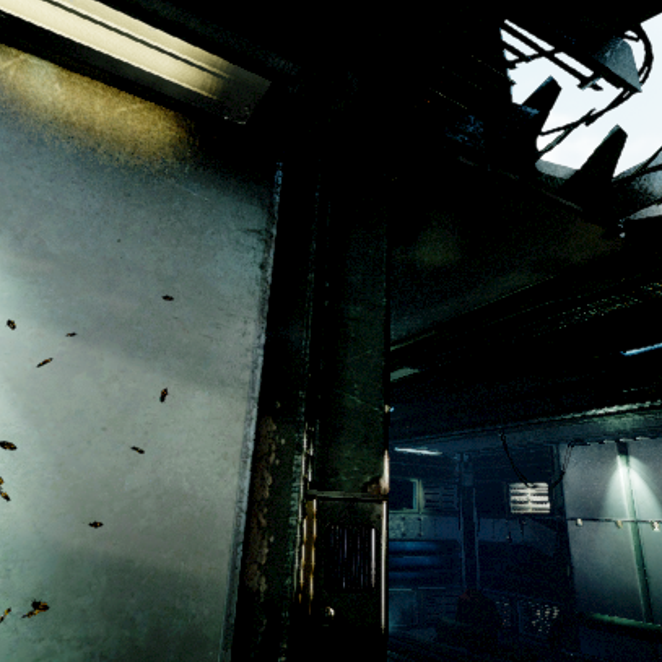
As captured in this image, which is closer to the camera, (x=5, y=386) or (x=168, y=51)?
(x=5, y=386)

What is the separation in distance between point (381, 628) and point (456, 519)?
14.7 m

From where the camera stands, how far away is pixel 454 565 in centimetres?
1487

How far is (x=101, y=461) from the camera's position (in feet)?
4.46

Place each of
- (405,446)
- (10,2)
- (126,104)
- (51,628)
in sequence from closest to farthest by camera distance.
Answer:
(51,628)
(10,2)
(126,104)
(405,446)

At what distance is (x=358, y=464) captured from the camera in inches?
67.4

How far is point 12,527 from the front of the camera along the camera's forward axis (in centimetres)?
124

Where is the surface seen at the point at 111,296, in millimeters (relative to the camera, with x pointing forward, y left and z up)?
(1464, 602, 100)

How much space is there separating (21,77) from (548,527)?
1400 cm

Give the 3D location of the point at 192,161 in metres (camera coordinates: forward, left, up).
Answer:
(1.69, 0.45, 0.56)

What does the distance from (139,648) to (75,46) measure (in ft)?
5.37

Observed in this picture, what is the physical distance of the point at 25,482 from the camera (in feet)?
4.17

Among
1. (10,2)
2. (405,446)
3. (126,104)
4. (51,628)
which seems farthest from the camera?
(405,446)

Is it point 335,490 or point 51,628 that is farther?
point 335,490

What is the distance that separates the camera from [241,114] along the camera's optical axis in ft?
5.78

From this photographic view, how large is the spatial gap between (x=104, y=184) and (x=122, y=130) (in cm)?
20

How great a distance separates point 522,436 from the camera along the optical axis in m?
12.1

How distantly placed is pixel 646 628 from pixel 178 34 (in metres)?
12.5

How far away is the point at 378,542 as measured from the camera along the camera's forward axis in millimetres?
1679

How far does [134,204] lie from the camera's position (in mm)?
1559

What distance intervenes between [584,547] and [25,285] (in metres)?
13.4

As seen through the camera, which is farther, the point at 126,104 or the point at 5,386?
the point at 126,104

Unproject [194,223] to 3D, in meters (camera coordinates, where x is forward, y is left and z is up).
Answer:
(1.64, 0.43, 0.34)
